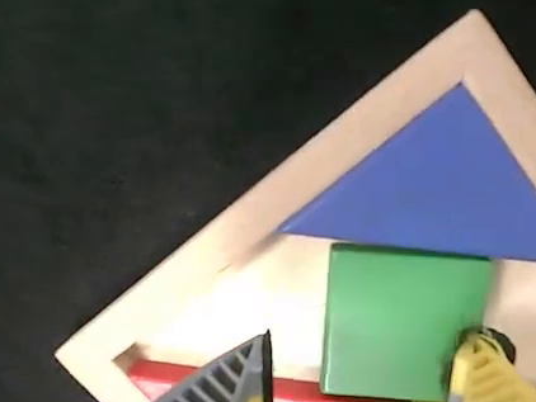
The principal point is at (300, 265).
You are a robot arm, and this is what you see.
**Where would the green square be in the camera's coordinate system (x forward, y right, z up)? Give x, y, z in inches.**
[5.1, 0.9, -0.3]

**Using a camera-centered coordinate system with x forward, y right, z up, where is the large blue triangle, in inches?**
[4.7, 1.2, 0.6]

